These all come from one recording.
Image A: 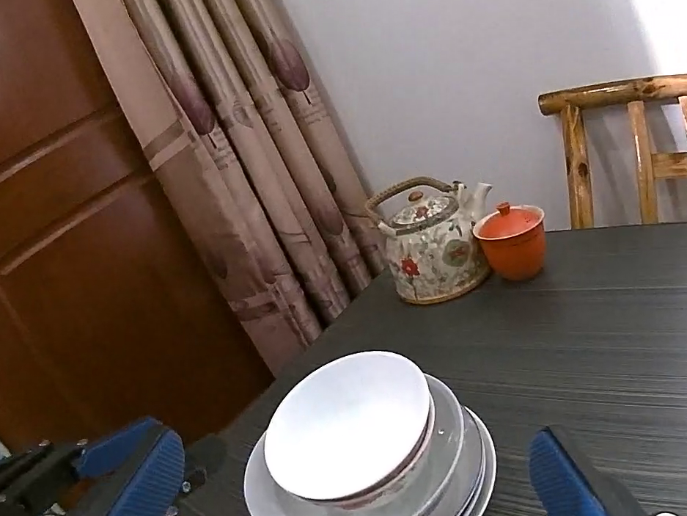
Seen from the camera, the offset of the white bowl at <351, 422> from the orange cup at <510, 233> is 175 mm left, 152 mm down and 207 mm back.
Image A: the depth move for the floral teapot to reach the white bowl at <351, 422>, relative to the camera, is closer
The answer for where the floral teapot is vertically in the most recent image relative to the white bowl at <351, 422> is up.
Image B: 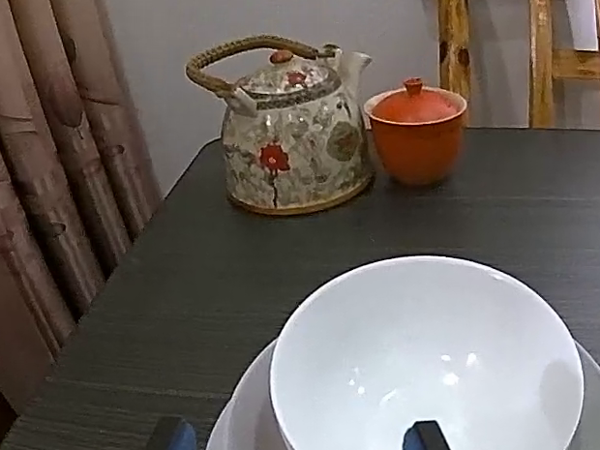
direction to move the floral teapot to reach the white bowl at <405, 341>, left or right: right
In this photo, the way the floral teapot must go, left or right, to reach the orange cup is right.
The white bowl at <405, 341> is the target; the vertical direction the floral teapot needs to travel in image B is down.
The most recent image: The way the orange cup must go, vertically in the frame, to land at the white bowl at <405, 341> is down.
